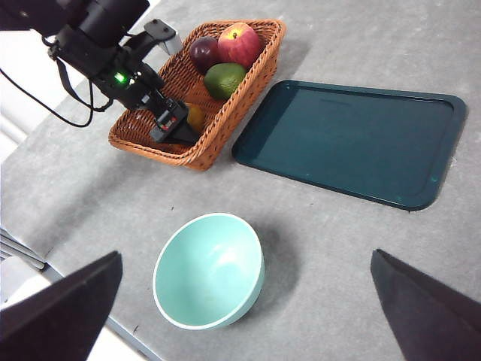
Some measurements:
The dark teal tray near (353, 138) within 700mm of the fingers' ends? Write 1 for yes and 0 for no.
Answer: 1
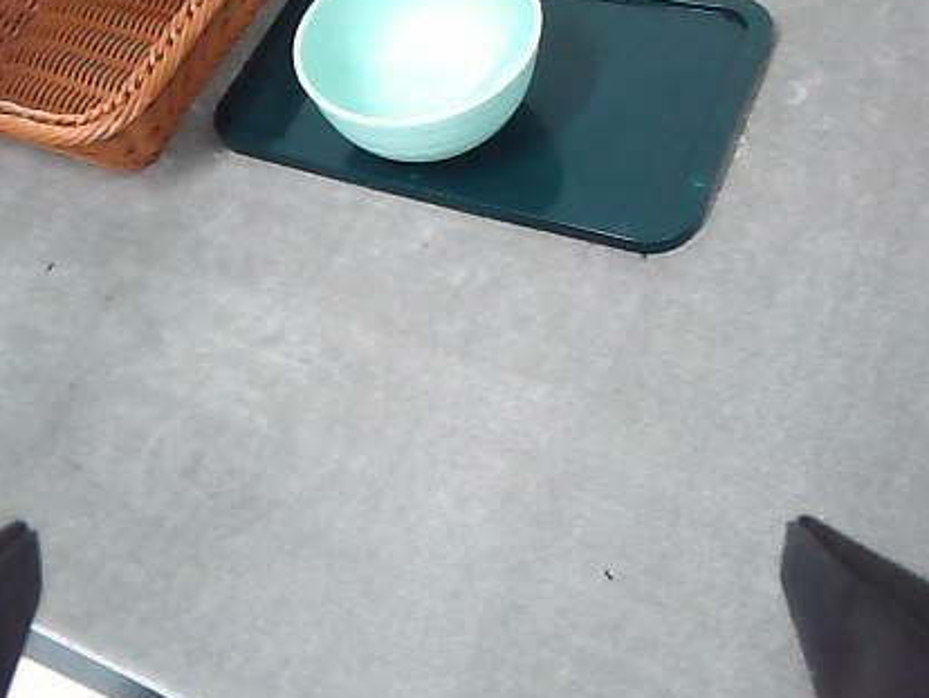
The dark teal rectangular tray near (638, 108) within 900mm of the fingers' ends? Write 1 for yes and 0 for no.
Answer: 1
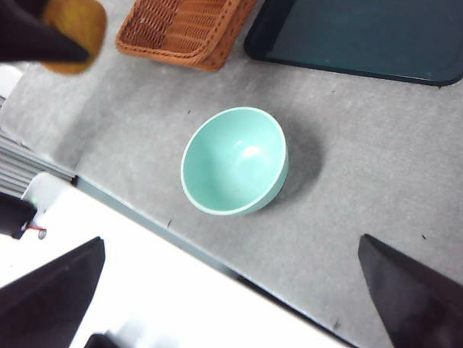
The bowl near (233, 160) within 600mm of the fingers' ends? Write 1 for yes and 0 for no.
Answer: 1
